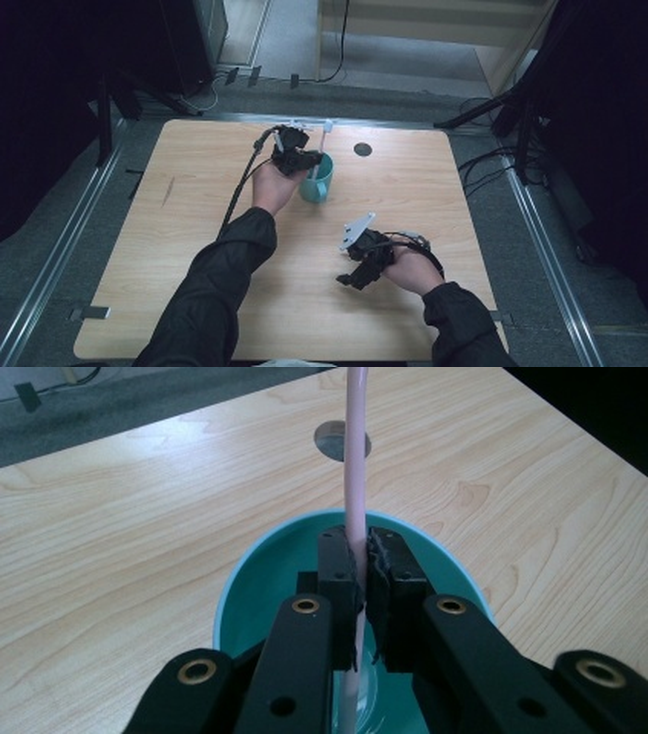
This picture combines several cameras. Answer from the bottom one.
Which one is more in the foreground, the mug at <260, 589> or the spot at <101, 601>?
The mug at <260, 589> is nearer the lens.
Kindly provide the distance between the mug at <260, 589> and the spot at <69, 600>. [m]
Close to 0.132 metres.
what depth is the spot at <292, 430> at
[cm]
That's 27.8 centimetres.
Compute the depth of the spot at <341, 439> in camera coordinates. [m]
It's about 0.283 metres away.
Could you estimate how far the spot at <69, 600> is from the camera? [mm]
It's roughly 182 millimetres from the lens.
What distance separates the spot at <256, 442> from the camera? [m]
I'd say 0.264 metres.
